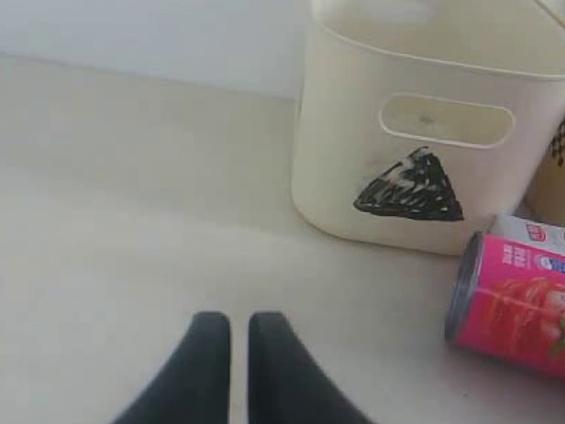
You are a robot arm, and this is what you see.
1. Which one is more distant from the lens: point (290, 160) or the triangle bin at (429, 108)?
point (290, 160)
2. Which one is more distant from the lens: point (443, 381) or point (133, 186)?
point (133, 186)
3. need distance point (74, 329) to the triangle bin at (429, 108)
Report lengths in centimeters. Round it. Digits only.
25
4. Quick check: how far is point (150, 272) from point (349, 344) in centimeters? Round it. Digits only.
13
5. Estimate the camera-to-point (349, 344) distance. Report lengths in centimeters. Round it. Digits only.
39
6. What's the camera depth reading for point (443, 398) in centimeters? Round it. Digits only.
37
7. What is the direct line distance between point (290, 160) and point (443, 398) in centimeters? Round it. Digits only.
26
